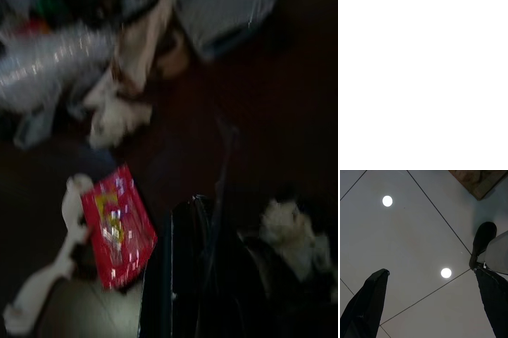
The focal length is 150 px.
<question>the depth at pixel (403, 203)? Answer in m. Tell me briefly.</question>
<answer>Looking through the camera, pixel (403, 203) is about 0.593m away.</answer>
<question>I want to know how far pixel (401, 216) is from the camera. Answer in m. Tell me briefly.</question>
<answer>The estimated depth of pixel (401, 216) from the camera is 0.605m.</answer>
<question>I want to know how far pixel (482, 296) is from the camera. Answer in m. Tell me briefly.</question>
<answer>From the lens, pixel (482, 296) is about 0.101m away.</answer>
<question>Would pixel (375, 203) be more than 1.1m from the camera in this shot? Yes or no?</question>
<answer>No.</answer>
<question>Which lies at the greater depth: pixel (430, 305) or pixel (473, 198)? Tell me briefly.</question>
<answer>Seen from the camera, of pixel (430, 305) and pixel (473, 198) the further one is pixel (430, 305).</answer>
